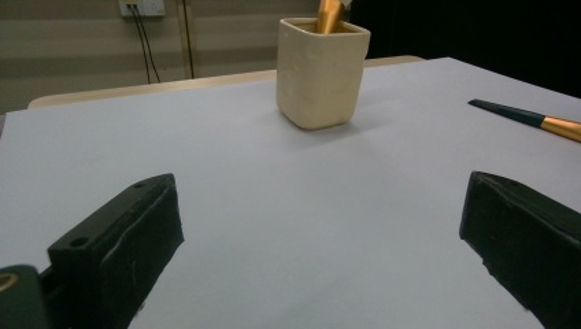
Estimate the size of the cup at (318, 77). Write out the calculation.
True size ≈ 10.3 cm
Endpoints: (311, 129), (324, 34)
Apparent size = √((324 − 311)² + (129 − 34)²) = 96 px
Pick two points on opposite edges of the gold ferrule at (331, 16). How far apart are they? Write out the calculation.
True size ≈ 2.7 cm
Endpoints: (318, 14), (341, 19)
Apparent size = √((341 − 318)² + (19 − 14)²) = 24 px
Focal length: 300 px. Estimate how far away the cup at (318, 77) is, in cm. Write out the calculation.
Depth = focal length × true size ÷ apparent size = 300 × 10.3 ÷ 96 = 32.2 cm
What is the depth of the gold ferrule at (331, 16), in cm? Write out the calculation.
Depth = focal length × true size ÷ apparent size = 300 × 2.7 ÷ 24 = 33.8 cm
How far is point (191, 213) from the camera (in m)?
0.23
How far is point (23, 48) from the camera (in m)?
1.08
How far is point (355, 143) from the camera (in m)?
0.34
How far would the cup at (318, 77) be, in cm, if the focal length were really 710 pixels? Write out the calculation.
Depth = focal length × true size ÷ apparent size = 710 × 10.3 ÷ 96 = 76.2 cm
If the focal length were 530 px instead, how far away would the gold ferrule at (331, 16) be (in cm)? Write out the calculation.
Depth = focal length × true size ÷ apparent size = 530 × 2.7 ÷ 24 = 59.6 cm
